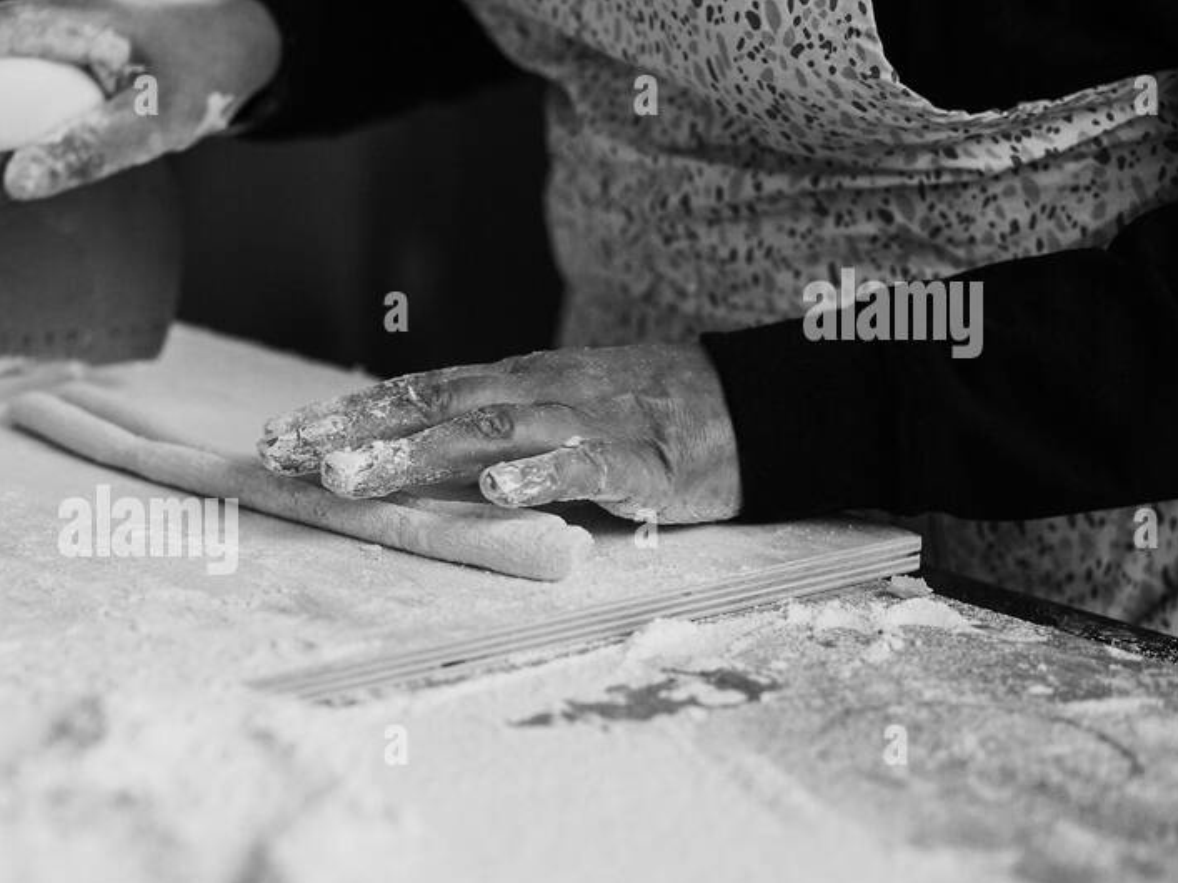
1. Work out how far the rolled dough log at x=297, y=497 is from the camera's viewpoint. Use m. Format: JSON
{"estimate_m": 1.204}
